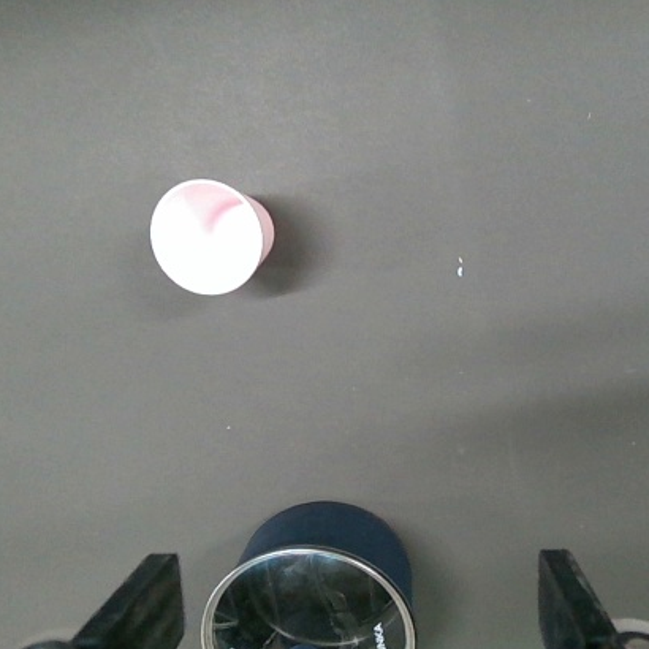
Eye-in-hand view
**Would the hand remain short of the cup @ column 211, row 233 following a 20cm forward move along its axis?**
Yep.

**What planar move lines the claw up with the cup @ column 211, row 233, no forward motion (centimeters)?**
Left: 13.9cm, up: 13.3cm.

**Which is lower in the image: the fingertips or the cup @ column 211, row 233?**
The fingertips.

